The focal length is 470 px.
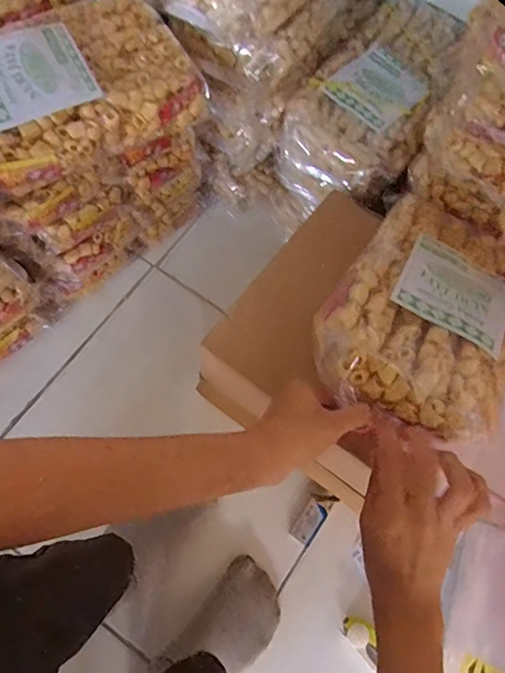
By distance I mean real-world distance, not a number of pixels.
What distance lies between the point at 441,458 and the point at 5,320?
51.5 centimetres

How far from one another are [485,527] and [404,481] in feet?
1.160

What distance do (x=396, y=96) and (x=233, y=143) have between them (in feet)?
0.696

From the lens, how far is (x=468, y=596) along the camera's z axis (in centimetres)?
55.4

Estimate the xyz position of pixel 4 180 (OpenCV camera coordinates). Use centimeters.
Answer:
(-23.0, -14.4, 43.8)

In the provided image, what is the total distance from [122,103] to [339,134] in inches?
9.66

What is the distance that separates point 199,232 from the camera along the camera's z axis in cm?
72.9

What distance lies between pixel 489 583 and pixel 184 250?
1.987ft

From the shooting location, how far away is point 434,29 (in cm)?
59.4

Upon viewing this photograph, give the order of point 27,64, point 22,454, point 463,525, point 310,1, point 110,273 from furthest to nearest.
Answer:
1. point 110,273
2. point 310,1
3. point 27,64
4. point 463,525
5. point 22,454

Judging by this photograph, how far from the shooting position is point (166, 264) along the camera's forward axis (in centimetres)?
70.5

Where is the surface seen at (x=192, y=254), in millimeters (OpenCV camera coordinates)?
(-92, -125, 718)

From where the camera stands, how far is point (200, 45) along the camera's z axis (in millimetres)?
537

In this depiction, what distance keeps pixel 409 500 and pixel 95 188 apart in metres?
0.456

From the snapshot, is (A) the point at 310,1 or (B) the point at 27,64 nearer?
(B) the point at 27,64

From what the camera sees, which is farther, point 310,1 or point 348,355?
point 310,1

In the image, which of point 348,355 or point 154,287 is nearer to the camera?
point 348,355

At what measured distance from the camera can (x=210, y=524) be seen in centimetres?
58.8

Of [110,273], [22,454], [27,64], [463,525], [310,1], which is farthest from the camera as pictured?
[110,273]

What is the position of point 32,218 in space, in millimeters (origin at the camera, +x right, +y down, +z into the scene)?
(-231, -124, 495)

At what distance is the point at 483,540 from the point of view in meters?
0.582

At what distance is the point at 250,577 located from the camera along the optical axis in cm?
55.5

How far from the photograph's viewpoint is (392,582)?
33.0cm
